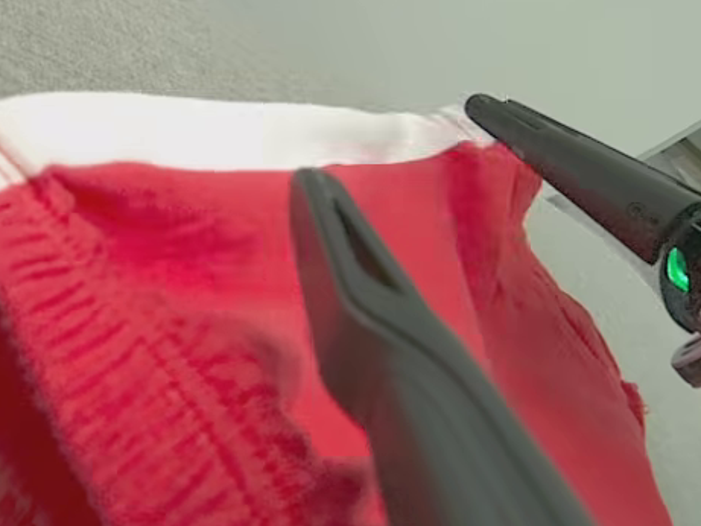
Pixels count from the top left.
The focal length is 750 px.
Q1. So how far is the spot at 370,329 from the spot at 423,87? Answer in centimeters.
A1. My estimate is 87.4 centimetres.

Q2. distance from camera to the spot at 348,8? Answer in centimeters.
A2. Approximately 78.2 centimetres.

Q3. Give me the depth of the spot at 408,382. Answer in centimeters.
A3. Maybe 8.1 centimetres.

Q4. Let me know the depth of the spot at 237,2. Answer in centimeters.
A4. Somewhere near 72.9 centimetres.

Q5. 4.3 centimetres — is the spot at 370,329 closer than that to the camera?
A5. No.

